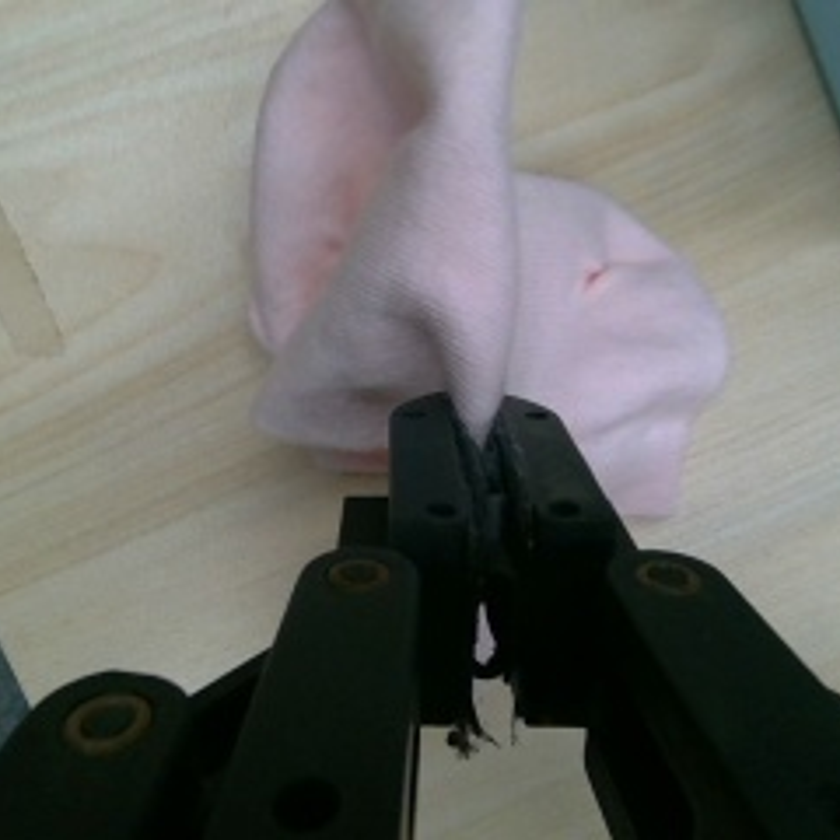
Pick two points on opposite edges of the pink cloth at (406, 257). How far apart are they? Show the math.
Real span ~ 7.7 cm
Opposite edges: (257, 257), (677, 257)
Span in pixels = 677 - 257 = 420 px
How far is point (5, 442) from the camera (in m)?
0.148
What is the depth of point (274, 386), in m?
0.127
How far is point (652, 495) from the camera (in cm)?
15.0
